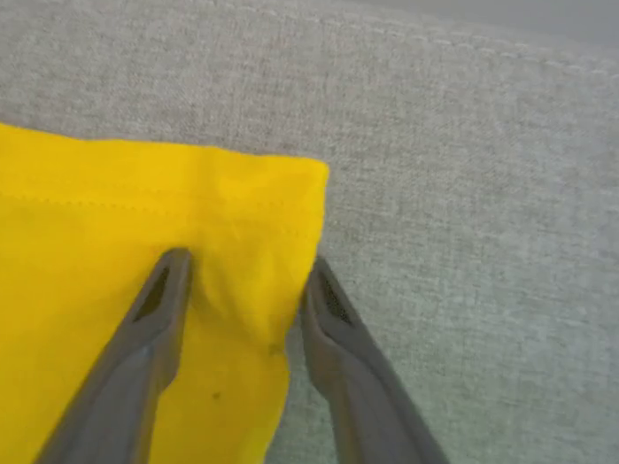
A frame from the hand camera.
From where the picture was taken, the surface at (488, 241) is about 14.0cm away.
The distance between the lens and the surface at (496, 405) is 13.1cm.
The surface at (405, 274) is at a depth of 13.4cm.
